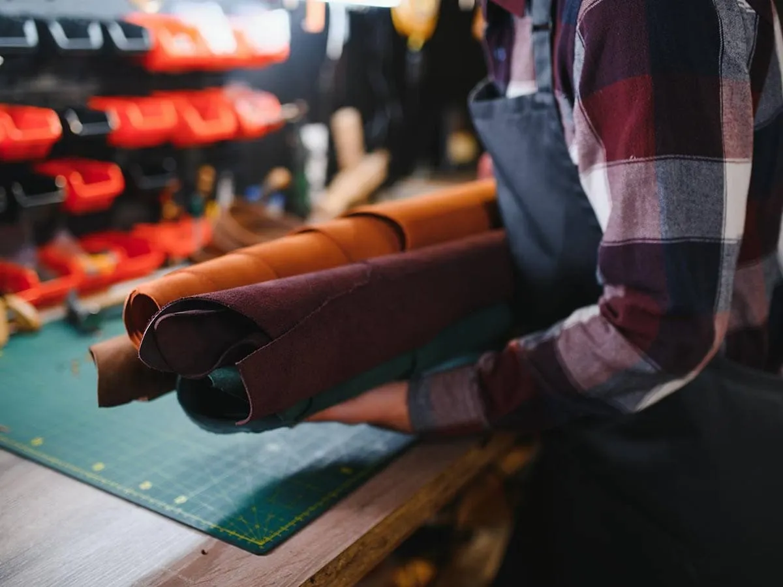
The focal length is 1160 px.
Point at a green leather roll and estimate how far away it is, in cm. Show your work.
Location: (433, 356)
Edges: (188, 415), (508, 332)
Apparent span = sqrt((508 - 188)^2 + (415 - 332)^2) = 331 px
Real span: about 33.0 cm
Distance from the camera = focal length * real span / apparent span = 1160 * 33.0 / 331 = 115.6 cm
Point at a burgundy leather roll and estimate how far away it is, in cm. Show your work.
Location: (327, 318)
Edges: (149, 365), (512, 271)
Apparent span = sqrt((512 - 149)^2 + (365 - 271)^2) = 375 px
Real span: about 35.5 cm
Distance from the camera = focal length * real span / apparent span = 1160 * 35.5 / 375 = 109.8 cm
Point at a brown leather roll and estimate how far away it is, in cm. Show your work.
Location: (326, 246)
Edges: (126, 305), (492, 199)
Apparent span = sqrt((492 - 126)^2 + (305 - 199)^2) = 381 px
Real span: about 40.6 cm
Distance from the camera = focal length * real span / apparent span = 1160 * 40.6 / 381 = 123.6 cm
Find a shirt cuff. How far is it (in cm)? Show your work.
Location: (446, 402)
Edges: (408, 404), (480, 400)
Apparent span = sqrt((480 - 408)^2 + (404 - 400)^2) = 72 px
Real span: about 7.5 cm
Distance from the camera = focal length * real span / apparent span = 1160 * 7.5 / 72 = 120.8 cm
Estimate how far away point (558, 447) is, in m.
1.351
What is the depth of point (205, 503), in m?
1.129
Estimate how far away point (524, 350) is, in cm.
120.1
